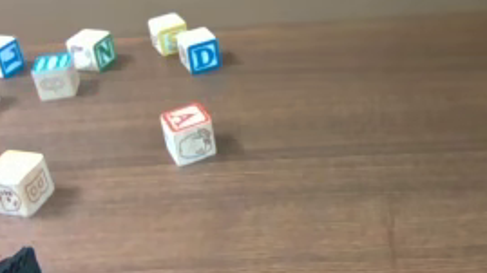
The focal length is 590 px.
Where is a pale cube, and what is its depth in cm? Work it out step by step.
Pixel: (19, 183)
Edges: (15, 213), (21, 152)
Span in the image = √((21 - 15)² + (213 - 152)²) = 61 px
Actual span ≈ 4.0 cm
Distance = focal length · actual span / span in the image = 590 · 4.0 / 61 = 38.7 cm
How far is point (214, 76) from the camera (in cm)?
53.7
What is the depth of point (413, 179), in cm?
39.9
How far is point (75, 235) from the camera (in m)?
0.366
